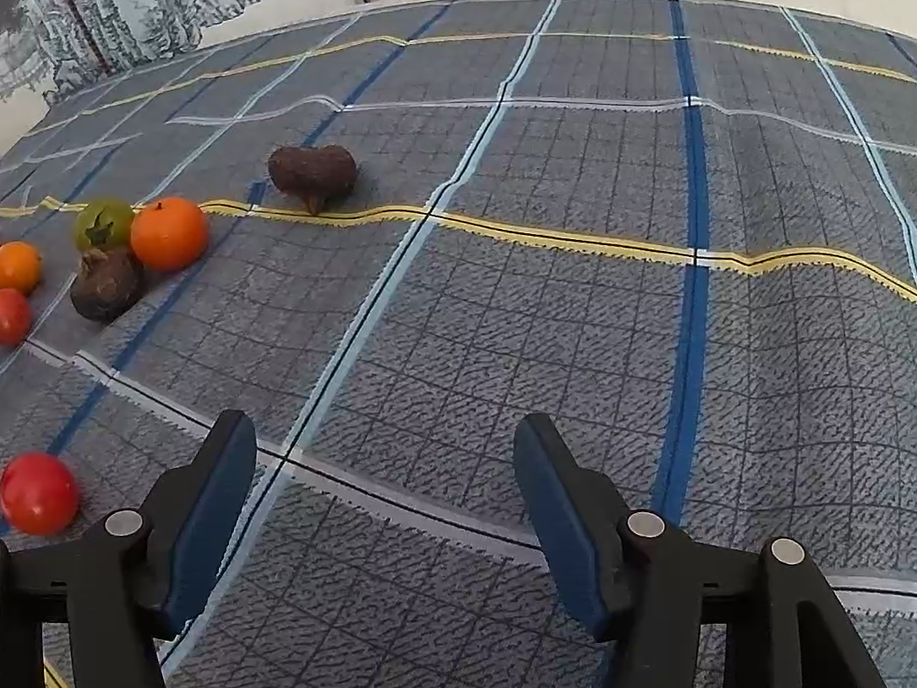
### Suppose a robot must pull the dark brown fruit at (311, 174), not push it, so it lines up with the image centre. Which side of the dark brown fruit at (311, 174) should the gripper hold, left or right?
right

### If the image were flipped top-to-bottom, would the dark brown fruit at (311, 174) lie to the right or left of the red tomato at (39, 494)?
right

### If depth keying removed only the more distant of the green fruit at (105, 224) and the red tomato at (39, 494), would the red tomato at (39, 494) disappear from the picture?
no

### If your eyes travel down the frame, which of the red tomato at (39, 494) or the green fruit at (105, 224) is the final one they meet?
the red tomato

